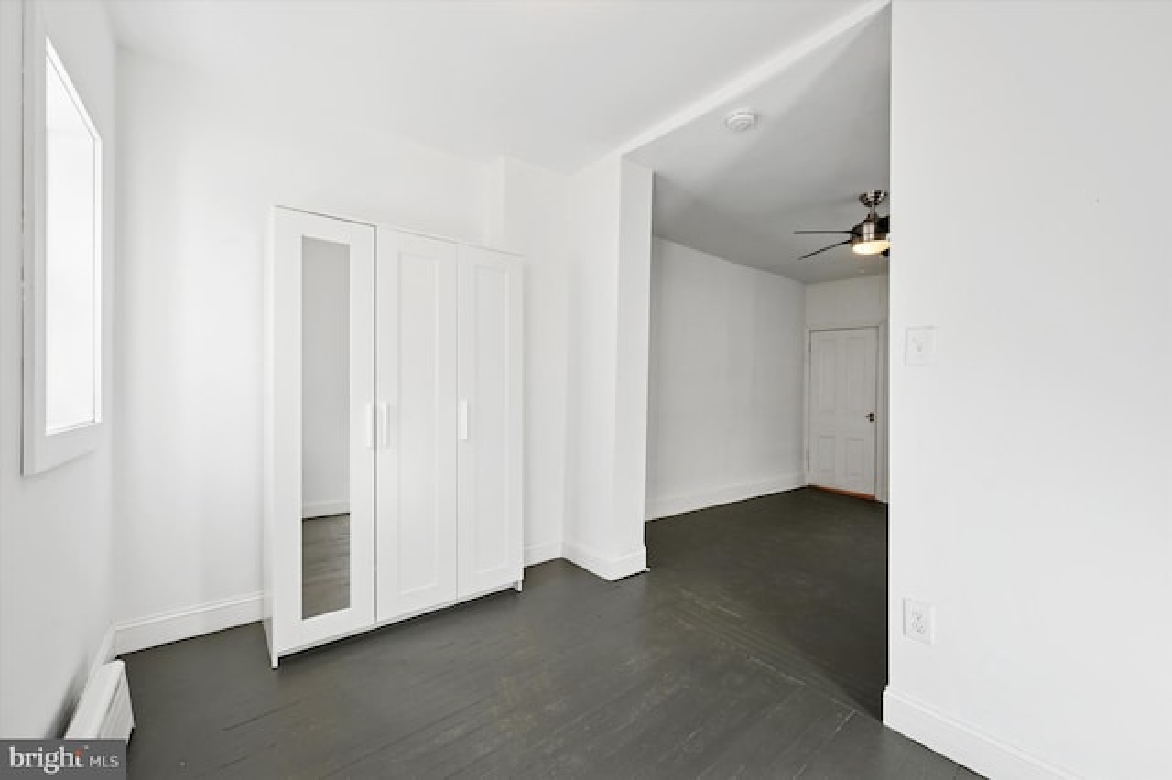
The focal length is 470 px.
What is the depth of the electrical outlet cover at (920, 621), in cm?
170.7
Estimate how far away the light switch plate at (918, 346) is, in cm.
170.9
